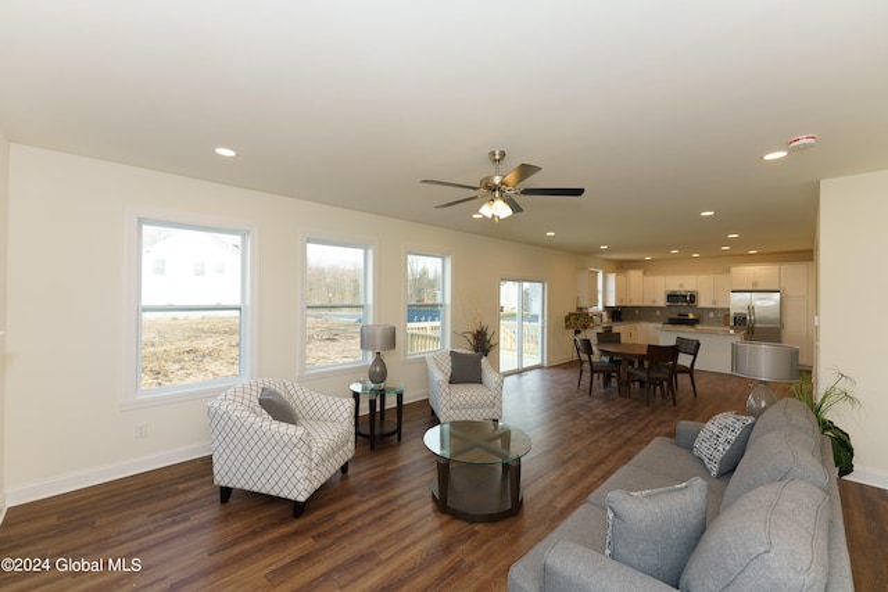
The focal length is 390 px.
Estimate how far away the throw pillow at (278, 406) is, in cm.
302.1
